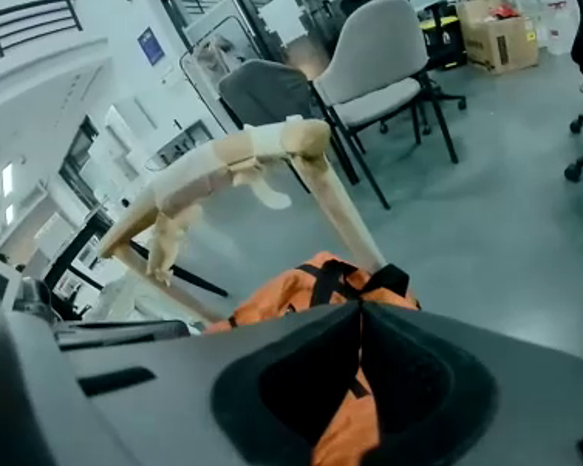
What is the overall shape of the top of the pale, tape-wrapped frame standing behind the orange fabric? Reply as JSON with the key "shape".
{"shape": "curved"}
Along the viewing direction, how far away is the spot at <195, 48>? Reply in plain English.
Maybe 2.277 m.
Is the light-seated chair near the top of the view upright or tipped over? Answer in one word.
Upright
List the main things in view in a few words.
Chairs, cardboard box, orange fabric, wrapped frame, gripper
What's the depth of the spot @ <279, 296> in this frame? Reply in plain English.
0.368 m or so.
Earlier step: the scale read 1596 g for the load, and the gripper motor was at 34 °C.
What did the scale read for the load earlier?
The scale read 1596 g for the load.
